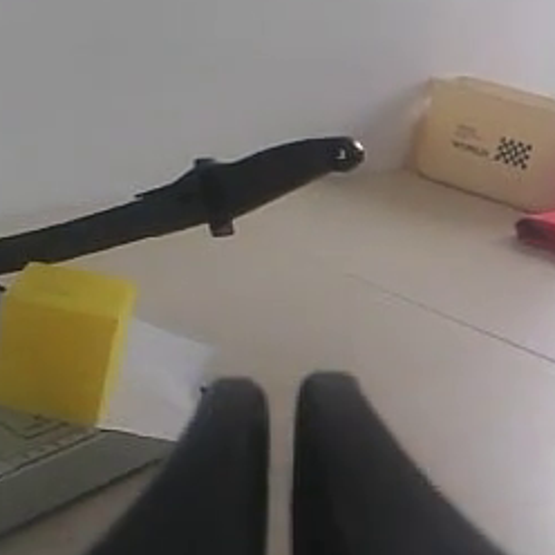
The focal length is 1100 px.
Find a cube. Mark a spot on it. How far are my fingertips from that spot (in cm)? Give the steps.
Where the fingertips would meet: pixel (297, 498), depth ≈ 12.0 cm
Cube: pixel (61, 325), depth ≈ 55.5 cm
Ahead = object depth - fingertip depth = 55.5 - 12.0 = 43.5 cm
Right of the fingertips ≈ -11.3 cm
Down from the fingertips ≈ 2.9 cm
Total distance = √(ahead² + right² + down²) = √(43.5² + (-11.3)² + 2.9²) = 45.0 cm
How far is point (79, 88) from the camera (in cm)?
97.6
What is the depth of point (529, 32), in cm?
173.5
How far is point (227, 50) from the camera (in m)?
1.121
